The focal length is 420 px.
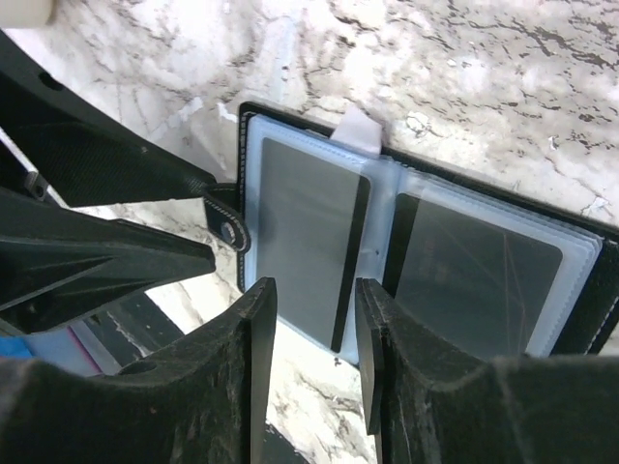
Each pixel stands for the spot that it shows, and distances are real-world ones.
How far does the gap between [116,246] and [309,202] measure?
0.074 metres

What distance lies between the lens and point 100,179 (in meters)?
0.198

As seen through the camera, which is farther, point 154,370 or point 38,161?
point 38,161

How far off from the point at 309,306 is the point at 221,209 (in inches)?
2.31

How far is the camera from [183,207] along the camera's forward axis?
0.825 feet

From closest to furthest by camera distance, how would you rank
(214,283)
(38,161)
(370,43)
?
(370,43) → (38,161) → (214,283)

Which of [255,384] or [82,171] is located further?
[82,171]

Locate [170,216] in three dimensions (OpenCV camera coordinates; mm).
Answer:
(-85, -10, 265)

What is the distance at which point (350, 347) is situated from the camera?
0.181 metres

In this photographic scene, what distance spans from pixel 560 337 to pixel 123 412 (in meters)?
0.125

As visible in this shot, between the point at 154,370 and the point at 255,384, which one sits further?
the point at 255,384

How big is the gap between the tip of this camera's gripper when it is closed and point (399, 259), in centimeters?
3.2

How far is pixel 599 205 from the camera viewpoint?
11.0 centimetres

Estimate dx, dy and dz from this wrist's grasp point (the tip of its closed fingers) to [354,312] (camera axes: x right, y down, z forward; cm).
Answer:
(1.6, 1.4, 2.3)

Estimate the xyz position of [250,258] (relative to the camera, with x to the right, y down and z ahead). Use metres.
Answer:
(-0.028, 0.013, 0.204)

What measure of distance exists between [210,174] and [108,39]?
11.1 cm

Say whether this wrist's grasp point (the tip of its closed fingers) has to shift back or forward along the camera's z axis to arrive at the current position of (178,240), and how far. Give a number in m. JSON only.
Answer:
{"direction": "forward", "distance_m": 0.026}

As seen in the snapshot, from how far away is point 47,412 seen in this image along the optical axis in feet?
0.122

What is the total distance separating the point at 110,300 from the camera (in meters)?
0.182

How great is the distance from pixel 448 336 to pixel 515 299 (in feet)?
0.097

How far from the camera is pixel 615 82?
0.327 ft

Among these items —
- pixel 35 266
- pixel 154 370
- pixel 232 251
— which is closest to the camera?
pixel 154 370

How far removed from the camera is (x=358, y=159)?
0.482ft

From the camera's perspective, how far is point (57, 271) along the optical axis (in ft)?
0.539

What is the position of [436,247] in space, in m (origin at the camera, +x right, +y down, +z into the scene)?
(0.043, 0.005, 0.140)

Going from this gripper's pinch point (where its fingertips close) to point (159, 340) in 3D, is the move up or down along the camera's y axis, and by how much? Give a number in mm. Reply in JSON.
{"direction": "down", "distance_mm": 68}

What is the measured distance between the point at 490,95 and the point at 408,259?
60 millimetres
